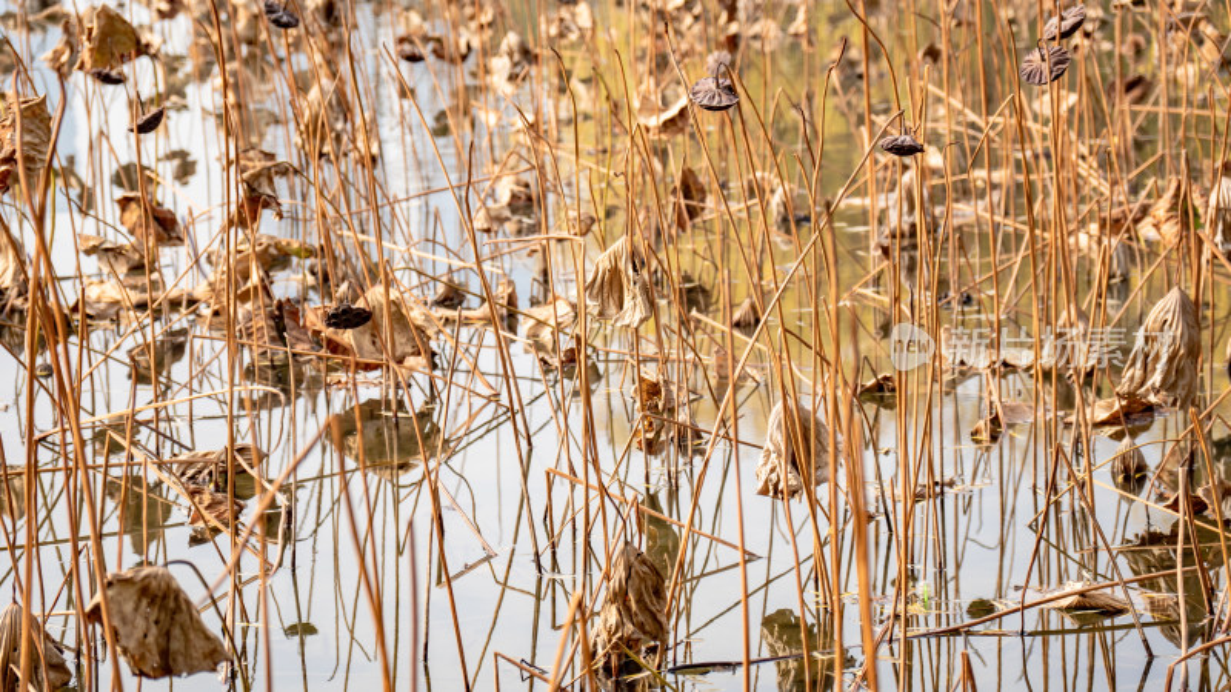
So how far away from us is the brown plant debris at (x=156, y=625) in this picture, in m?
approx. 3.12 m
